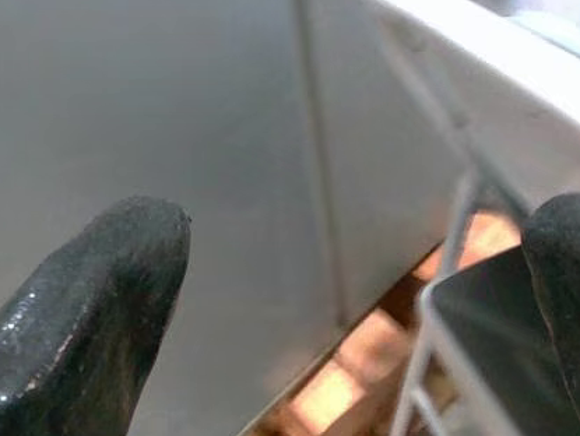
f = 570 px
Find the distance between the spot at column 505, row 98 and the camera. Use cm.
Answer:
26.9 cm
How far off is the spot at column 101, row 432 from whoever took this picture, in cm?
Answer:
7.2 cm
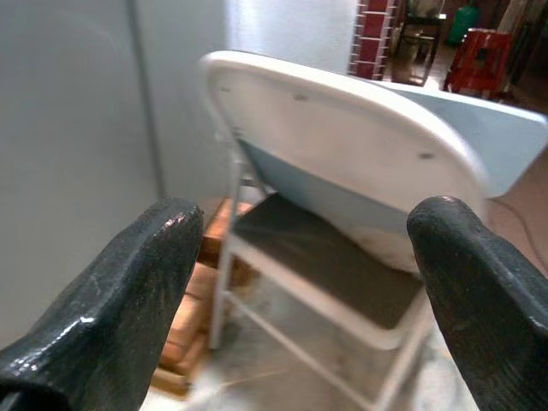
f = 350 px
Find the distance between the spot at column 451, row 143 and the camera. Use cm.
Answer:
29.9 cm
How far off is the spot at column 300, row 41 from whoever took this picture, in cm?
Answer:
81.5 cm
